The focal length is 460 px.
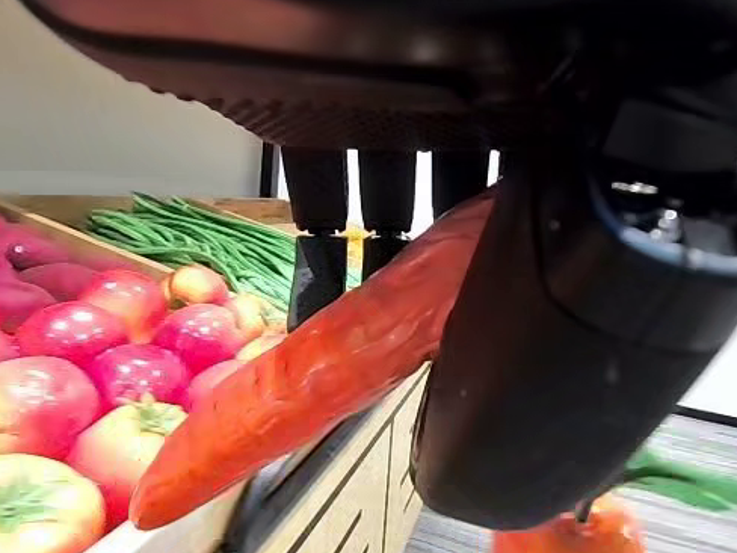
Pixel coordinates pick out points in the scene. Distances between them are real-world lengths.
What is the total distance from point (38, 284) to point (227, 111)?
1.617 ft

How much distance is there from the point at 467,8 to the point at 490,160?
9.1 centimetres

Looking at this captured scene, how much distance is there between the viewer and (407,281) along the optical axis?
84 millimetres

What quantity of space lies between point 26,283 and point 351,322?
46.5cm

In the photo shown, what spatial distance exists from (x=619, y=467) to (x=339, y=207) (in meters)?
0.101

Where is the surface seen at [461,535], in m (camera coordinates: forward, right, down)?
(1.058, 0.218, 0.597)

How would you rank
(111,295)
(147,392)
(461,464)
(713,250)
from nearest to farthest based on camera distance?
(713,250)
(461,464)
(147,392)
(111,295)

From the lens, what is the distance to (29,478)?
0.730 ft

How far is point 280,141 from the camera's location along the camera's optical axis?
92 millimetres

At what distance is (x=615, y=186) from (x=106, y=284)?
47.0 centimetres

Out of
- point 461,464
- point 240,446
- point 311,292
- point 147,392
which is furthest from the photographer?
point 147,392

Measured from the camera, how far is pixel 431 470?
0.078 meters

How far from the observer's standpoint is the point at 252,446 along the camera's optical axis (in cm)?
9.7

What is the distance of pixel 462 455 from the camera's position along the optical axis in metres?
0.070

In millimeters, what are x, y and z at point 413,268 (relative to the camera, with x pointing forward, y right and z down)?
(85, 9, -2)

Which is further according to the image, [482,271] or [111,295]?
[111,295]

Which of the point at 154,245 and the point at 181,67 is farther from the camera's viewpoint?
the point at 154,245

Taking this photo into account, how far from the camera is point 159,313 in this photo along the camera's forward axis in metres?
0.451

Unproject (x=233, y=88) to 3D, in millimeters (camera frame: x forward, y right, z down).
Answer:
(63, -18, -25)

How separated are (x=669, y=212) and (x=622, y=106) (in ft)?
0.043

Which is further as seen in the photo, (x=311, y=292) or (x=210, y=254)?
(x=210, y=254)

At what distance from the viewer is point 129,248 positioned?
59.9 cm

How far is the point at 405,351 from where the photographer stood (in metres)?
0.084
